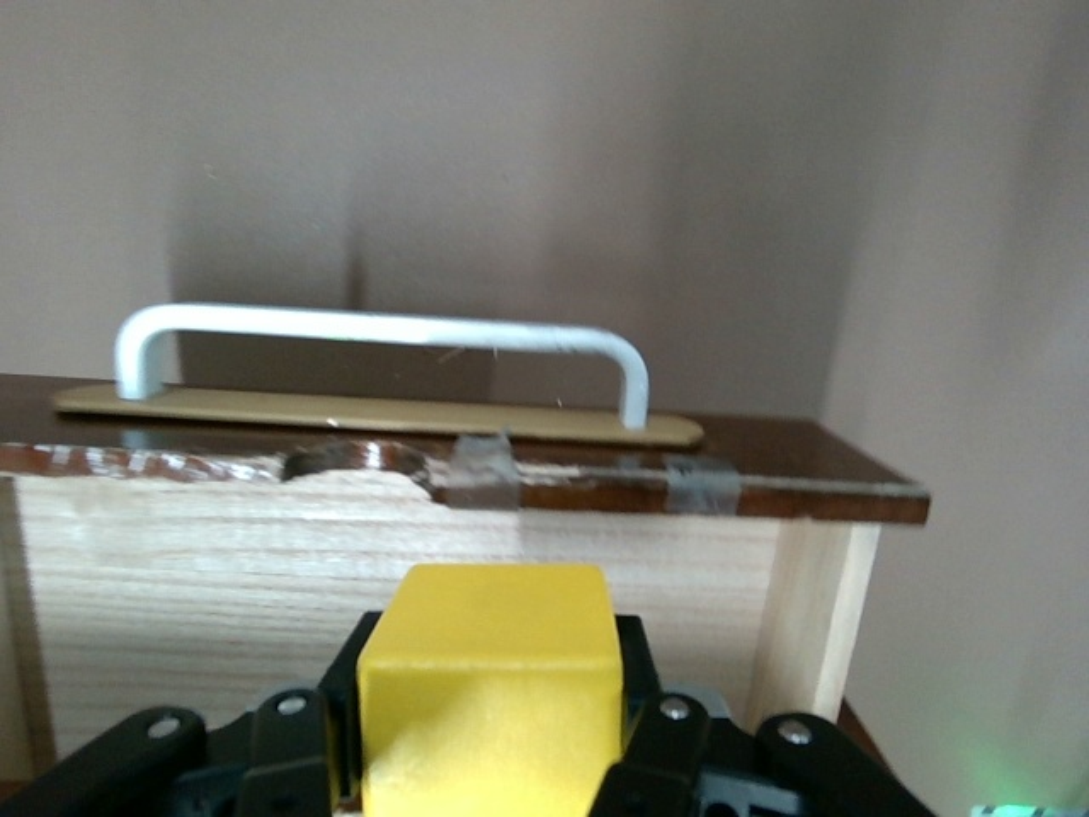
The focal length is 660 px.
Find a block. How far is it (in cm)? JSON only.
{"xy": [494, 673], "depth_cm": 11.6}
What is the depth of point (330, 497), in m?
0.257
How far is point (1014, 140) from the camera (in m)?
0.336
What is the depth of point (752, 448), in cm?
22.8
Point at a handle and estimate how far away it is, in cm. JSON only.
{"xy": [138, 365], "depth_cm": 21.4}
